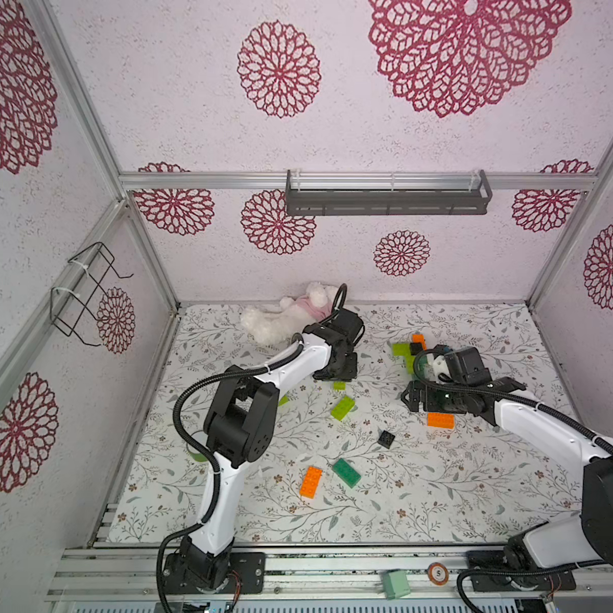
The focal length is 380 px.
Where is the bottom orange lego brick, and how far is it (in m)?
(308, 486), 0.856 m
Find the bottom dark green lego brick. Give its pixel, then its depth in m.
(349, 475), 0.871 m
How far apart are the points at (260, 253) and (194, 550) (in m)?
0.783
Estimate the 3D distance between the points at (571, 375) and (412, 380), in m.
0.605
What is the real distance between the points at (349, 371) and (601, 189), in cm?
77.6
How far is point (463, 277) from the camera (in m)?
1.217
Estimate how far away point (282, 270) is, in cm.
118.1
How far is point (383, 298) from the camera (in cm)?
127.3
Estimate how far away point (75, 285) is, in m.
0.773
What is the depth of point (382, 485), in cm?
87.2
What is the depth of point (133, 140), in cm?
88.2
